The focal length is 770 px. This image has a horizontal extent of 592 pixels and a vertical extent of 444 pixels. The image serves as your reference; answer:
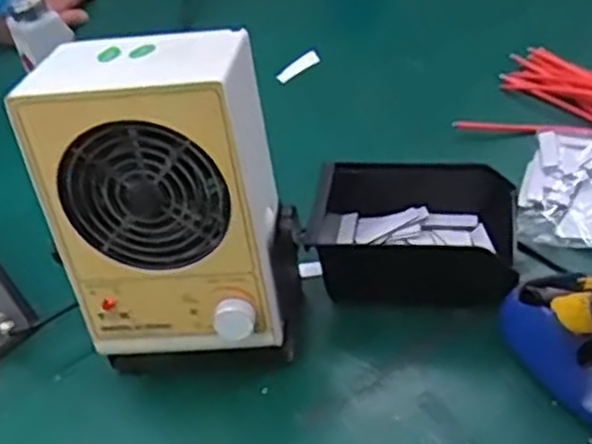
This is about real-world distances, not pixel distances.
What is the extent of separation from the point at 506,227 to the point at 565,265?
0.207 ft

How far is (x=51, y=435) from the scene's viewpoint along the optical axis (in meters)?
0.60

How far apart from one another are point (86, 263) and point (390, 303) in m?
0.24

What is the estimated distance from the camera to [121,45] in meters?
0.54

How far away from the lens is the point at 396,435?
21.74 inches

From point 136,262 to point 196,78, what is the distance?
0.478ft

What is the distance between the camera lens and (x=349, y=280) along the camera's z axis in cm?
63.1

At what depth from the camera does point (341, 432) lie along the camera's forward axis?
56.4 cm

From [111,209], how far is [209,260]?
73mm

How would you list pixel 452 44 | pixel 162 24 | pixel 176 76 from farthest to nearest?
1. pixel 162 24
2. pixel 452 44
3. pixel 176 76

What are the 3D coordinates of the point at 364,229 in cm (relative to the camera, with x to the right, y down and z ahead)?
(6.1, 0.7, 68.1)

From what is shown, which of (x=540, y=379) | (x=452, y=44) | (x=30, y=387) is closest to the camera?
(x=540, y=379)

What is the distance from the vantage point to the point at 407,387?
1.900 feet

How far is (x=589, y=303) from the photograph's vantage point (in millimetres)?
509

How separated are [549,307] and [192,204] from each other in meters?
0.26

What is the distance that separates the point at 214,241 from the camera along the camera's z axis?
535 millimetres

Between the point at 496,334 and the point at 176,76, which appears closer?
the point at 176,76

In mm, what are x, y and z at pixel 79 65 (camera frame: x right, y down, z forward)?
(-140, -101, 517)

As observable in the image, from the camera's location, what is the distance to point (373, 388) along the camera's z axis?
0.58 meters

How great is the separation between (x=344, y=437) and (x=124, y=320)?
18.2 cm

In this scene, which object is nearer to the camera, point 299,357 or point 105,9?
point 299,357

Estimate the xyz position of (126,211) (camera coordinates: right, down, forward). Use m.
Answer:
(-0.113, -0.007, 0.530)

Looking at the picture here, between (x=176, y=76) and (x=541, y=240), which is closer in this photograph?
(x=176, y=76)
